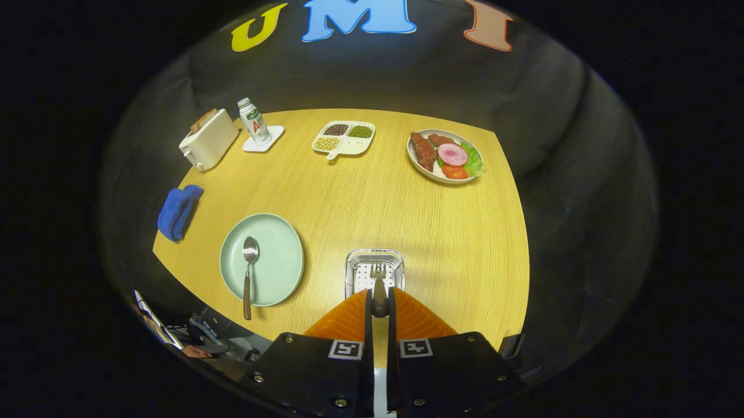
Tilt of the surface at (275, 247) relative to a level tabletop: 6 deg
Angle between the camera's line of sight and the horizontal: 60 deg
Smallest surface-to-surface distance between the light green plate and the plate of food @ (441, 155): 29.5 cm
